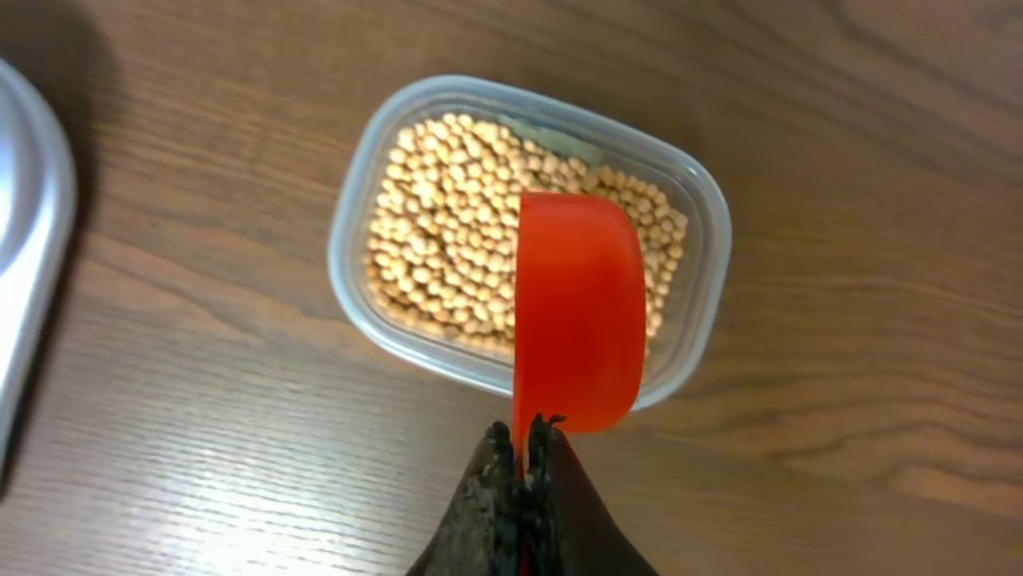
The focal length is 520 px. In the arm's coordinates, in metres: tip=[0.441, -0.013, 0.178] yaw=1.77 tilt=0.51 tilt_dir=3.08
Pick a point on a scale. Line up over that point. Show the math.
Scale: pixel (37, 168)
Where the gripper would land: (466, 388)
Gap right in the image ≈ -0.192 m
Gap up in the image ≈ 0.096 m
Image right, in the arm's axes = (cos(yaw), sin(yaw)) = (cos(1.77), sin(1.77)) = (-0.198, 0.980)
Image up, in the arm's axes = (-sin(yaw), cos(yaw)) = (-0.980, -0.198)
Move = gap right × image right + gap up × image up = -0.192 × (-0.198, 0.980) + 0.096 × (-0.980, -0.198) = (-0.056, -0.207) m
New position = tip + move = (0.441, -0.013) + (-0.056, -0.207) = (0.385, -0.220) m
Distance to move = √((-0.056)² + (-0.207)²) = 0.214 m
Lined up to begin with (within 0.02 m)? 0.214 ≥ 0.02, so no
